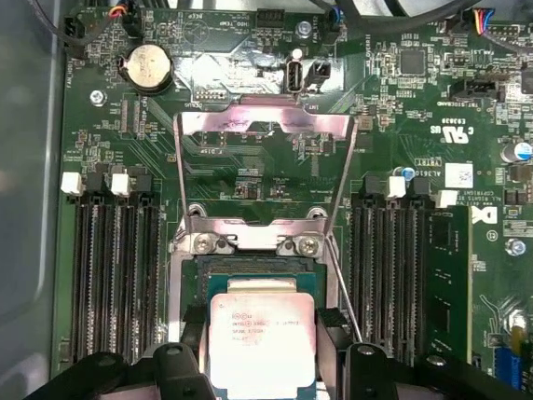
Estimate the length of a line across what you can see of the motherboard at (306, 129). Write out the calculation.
True size ≈ 14.0 cm
Edge pixels: (298, 325), (312, 14)
Apparent size = sqrt((312 - 298)^2 + (325 - 14)^2) = 311 px
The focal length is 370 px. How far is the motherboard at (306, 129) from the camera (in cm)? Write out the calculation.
Distance = focal length * true size / apparent size = 370 * 14.0 / 311 = 16.7 cm
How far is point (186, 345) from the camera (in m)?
0.108
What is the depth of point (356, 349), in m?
0.108
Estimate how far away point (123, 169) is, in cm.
17.0
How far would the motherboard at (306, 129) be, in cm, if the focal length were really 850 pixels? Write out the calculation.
Distance = focal length * true size / apparent size = 850 * 14.0 / 311 = 38.3 cm
